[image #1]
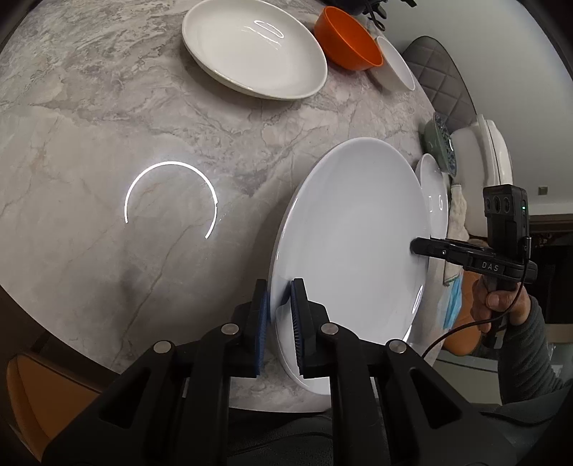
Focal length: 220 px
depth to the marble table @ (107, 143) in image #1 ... 0.111 m
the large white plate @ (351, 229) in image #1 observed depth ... 0.167 m
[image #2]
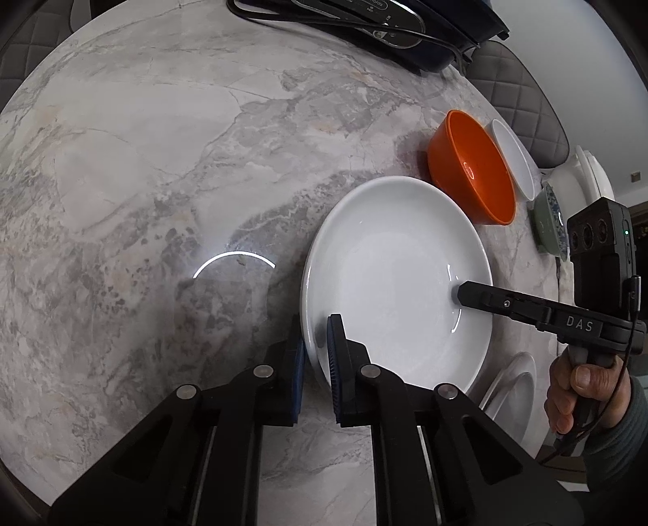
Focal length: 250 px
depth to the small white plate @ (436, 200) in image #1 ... 0.374 m
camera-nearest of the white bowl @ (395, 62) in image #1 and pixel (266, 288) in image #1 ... pixel (266, 288) in image #1
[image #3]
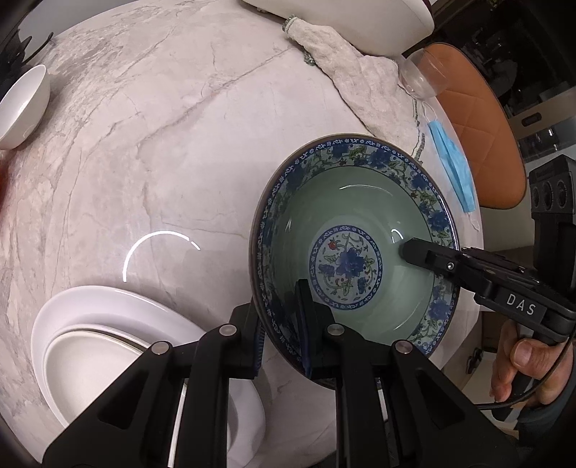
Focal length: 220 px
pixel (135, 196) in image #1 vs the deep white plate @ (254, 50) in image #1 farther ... the deep white plate @ (254, 50) in image #1
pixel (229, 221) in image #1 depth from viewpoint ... 0.161 m
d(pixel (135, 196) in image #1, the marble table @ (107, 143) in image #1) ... 0.048 m
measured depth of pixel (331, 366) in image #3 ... 0.063 m
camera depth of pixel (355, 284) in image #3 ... 0.146 m
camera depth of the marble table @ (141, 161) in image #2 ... 0.111 m
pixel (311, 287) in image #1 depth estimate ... 0.142 m
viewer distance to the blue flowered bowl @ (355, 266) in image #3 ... 0.147 m
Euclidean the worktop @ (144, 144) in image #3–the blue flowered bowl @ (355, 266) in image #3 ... 0.199 m
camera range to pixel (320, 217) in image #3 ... 0.141 m
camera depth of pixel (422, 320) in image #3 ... 0.130 m
